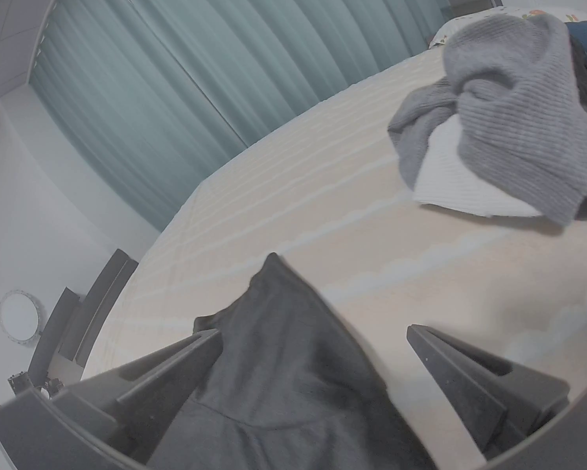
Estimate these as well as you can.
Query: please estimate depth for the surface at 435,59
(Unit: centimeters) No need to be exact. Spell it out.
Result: forty-five centimetres
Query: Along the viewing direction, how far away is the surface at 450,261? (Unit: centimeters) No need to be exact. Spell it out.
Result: eleven centimetres
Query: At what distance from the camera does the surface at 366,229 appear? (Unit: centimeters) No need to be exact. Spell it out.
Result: eighteen centimetres
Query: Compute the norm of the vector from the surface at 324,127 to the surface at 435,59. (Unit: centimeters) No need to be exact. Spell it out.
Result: fifty centimetres
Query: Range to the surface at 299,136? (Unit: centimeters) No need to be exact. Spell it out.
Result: fifty-eight centimetres
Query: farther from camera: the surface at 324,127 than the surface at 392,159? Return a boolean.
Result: true
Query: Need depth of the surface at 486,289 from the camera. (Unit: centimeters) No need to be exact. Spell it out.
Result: nine centimetres
